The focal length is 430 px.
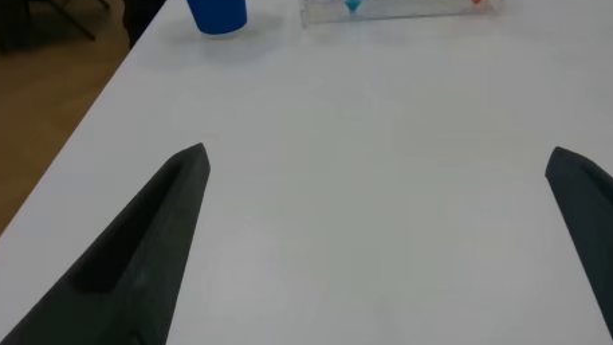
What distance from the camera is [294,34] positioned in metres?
0.506

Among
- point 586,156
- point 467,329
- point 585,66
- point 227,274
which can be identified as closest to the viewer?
point 467,329

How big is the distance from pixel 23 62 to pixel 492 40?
2384 millimetres

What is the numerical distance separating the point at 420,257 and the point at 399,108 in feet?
0.526

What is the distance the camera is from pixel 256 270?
0.889ft

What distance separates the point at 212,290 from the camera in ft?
0.867

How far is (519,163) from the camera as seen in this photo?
1.025 ft

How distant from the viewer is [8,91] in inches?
78.90

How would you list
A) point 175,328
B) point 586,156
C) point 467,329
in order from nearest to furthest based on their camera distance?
point 467,329 → point 175,328 → point 586,156

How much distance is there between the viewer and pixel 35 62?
2.196 meters

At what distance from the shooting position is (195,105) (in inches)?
16.44

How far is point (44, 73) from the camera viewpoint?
2102 mm

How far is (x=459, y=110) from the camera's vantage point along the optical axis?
14.45 inches

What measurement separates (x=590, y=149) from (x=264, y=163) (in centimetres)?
25.3

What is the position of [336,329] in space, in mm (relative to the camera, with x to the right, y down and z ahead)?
(17, 86, 235)

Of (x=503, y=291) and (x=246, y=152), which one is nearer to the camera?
(x=503, y=291)

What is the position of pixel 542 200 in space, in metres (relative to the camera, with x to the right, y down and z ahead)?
(0.162, 0.019, 0.283)

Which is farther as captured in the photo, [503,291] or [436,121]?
[436,121]

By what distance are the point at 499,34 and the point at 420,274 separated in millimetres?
329

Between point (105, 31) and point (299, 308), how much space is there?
2535 millimetres

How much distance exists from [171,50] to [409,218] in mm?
355

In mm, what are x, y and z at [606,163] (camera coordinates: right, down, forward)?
(223, -7, 302)

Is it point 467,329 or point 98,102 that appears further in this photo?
point 98,102
